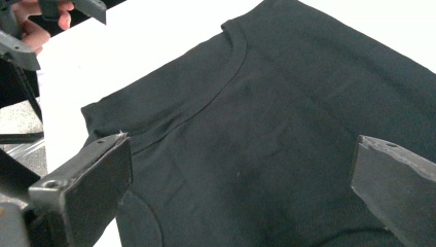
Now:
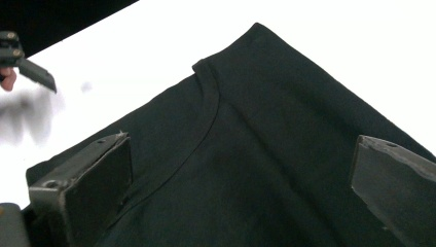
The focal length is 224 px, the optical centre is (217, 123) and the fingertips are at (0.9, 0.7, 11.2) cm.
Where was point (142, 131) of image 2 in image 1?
[180, 74]
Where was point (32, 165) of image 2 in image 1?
[85, 105]
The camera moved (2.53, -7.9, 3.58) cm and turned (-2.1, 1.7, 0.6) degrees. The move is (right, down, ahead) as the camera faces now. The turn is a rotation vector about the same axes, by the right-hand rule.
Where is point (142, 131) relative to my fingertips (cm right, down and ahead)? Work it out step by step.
Same point in image 1: (180, 74)
Lens distortion: small
Without the rotation = (180, 74) rotated by (2.1, -1.7, -0.6) degrees = (172, 65)
Shift in y = 65 - 131 = -66 px
Pixels from centre = 65 - 123 = -58 px
Depth = (focal length * move down - pixels from centre * move ahead) / shift = (224 * (-7.9) - (-58) * 3.58) / (-66) = (-1769.6 - (-207.64)) / (-66) = -1561.96 / (-66) = 23.7 cm
Right of the camera = (x - centre x) * depth / focal length = (142 - 217) * 23.7 / 224 = -7.9 cm
Down from the camera = (y - centre y) * depth / focal length = (131 - 123) * 23.7 / 224 = 0.8 cm
Offset = (right, down, depth) - fingertips = (-7.9, 0.8, 23.7) - (0.9, 0.7, 11.2) = (-8.8, 0.1, 12.5) cm
Between the fingers? no
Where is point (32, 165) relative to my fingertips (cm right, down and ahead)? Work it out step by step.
Same point in image 1: (85, 105)
Lens distortion: small
Without the rotation = (85, 105) rotated by (2.1, -1.7, -0.6) degrees = (75, 98)
Shift in y = 98 - 165 = -67 px
Pixels from centre = 98 - 123 = -25 px
Depth = (focal length * move down - pixels from centre * move ahead) / shift = (224 * (-7.9) - (-25) * 3.58) / (-67) = (-1769.6 - (-89.5)) / (-67) = -1680.1 / (-67) = 25.1 cm
Right of the camera ~ -21.0 cm
Down from the camera ~ 4.7 cm
Offset = (right, down, depth) - fingertips = (-21.0, 4.7, 25.1) - (0.9, 0.7, 11.2) = (-21.9, 4.0, 13.9) cm
Between the fingers? no
